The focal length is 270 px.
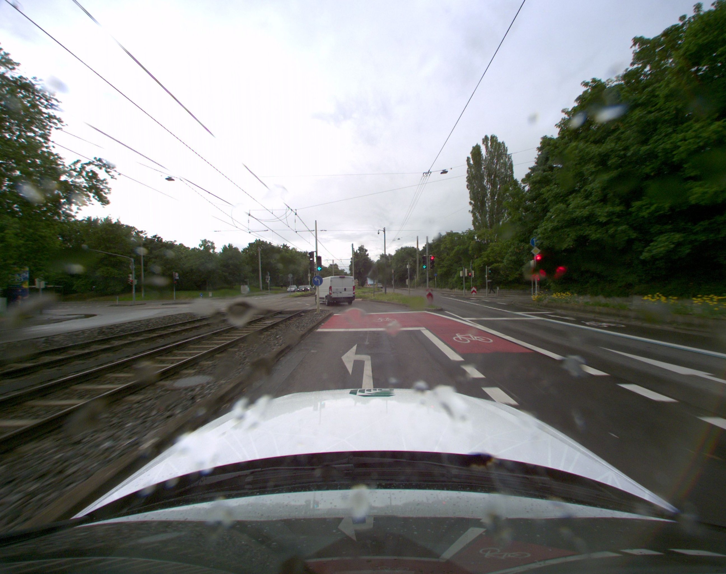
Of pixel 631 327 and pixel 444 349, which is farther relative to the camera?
pixel 631 327

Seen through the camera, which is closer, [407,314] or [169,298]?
[407,314]

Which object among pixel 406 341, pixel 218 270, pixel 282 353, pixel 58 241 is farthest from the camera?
pixel 218 270

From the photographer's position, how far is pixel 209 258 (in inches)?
1987

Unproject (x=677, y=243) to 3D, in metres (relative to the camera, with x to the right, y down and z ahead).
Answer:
(11.94, -1.59, 10.49)

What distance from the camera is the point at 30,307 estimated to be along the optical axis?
66.9 feet

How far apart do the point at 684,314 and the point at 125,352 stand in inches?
655

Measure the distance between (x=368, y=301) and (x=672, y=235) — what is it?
17.4m

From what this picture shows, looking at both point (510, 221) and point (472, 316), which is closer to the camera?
point (472, 316)

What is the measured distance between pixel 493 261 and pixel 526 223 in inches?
774

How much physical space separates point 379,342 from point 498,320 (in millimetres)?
6411

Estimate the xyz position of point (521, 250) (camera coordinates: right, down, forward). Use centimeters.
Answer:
(1078, -241, 1904)

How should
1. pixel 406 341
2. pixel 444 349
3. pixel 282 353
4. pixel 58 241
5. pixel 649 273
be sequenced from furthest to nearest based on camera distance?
pixel 58 241
pixel 649 273
pixel 406 341
pixel 444 349
pixel 282 353

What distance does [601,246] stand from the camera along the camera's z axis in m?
15.8

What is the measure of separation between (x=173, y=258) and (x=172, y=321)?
44406mm

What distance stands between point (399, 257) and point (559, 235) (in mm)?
62043

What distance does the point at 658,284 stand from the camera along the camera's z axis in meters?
13.2

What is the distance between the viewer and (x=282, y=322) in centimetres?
1278

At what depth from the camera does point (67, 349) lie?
7.92 metres

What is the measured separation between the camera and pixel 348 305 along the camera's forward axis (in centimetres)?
2033

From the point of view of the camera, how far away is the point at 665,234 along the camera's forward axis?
10.7m

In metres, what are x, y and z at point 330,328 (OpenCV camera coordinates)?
(-1.36, 1.50, 9.72)

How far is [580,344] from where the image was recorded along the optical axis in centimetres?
661
